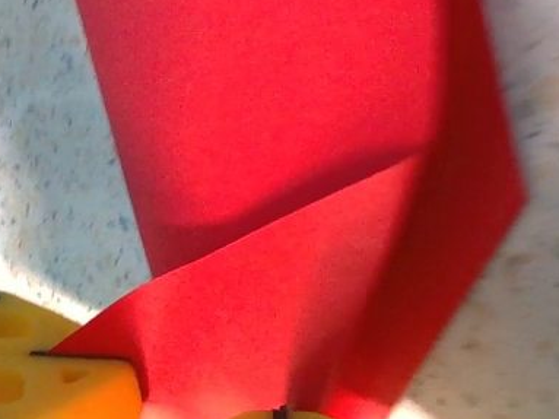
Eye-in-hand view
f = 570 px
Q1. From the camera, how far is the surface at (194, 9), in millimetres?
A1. About 115 mm

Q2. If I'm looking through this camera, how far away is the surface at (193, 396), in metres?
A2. About 0.125 m

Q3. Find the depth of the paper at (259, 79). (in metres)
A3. About 0.107 m

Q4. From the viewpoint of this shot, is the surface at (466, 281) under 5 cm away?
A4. Nope

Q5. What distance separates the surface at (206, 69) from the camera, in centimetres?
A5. About 11.5 cm

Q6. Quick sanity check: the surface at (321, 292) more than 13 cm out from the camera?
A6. Nope

